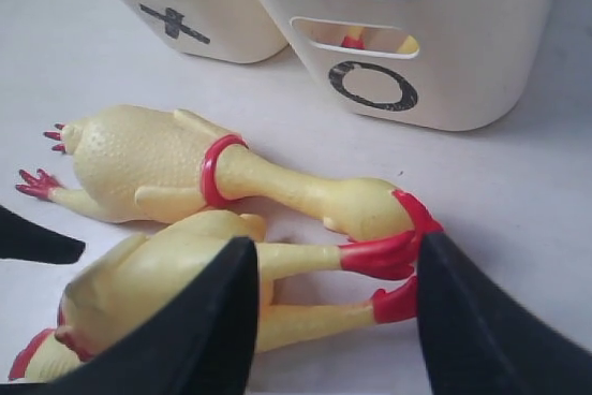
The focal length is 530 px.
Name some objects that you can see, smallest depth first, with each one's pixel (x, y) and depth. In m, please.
yellow rubber chicken: [116, 294], 0.265 m
yellow rubber chicken: [131, 162], 0.364 m

